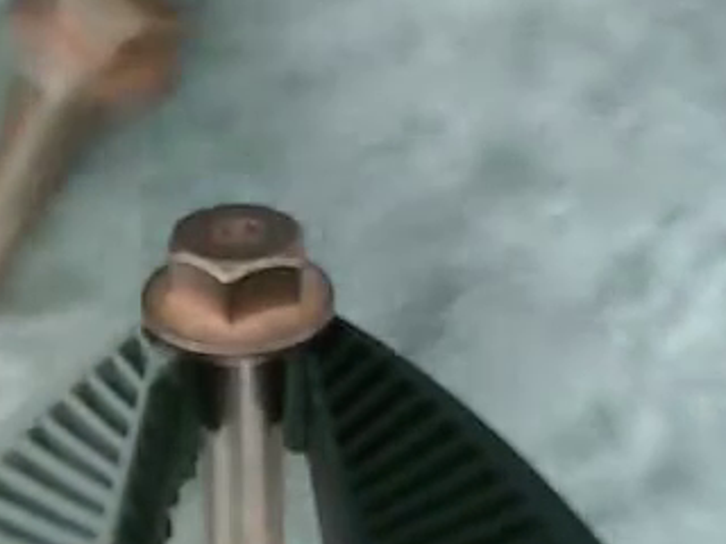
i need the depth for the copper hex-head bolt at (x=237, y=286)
Estimated at 10.9 cm.
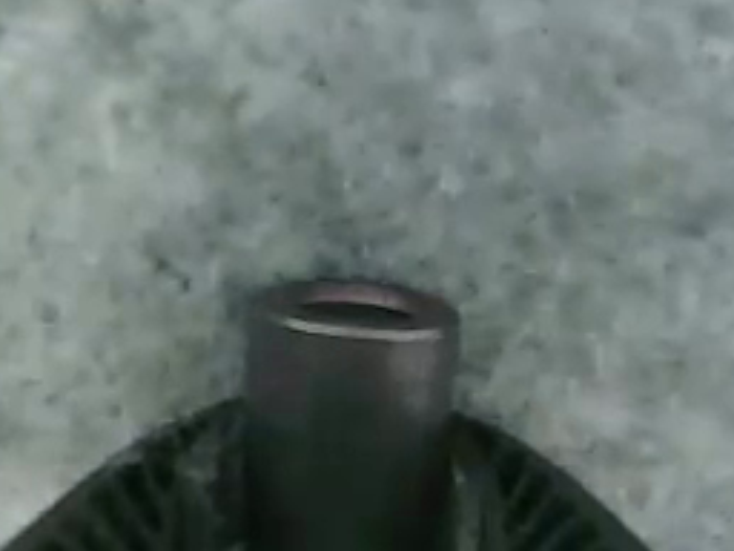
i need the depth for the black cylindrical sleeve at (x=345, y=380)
Estimated at 10.6 cm.
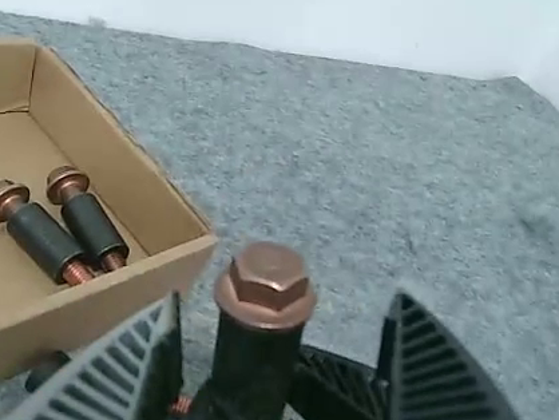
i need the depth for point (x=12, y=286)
Estimated at 23.5 cm.
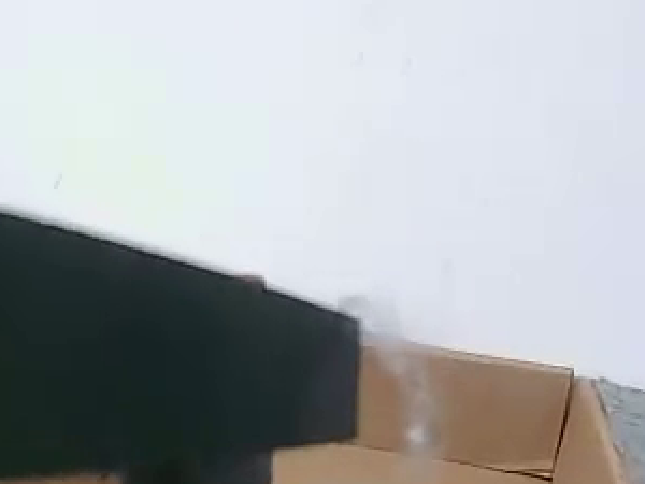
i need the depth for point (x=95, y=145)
Estimated at 51.4 cm.
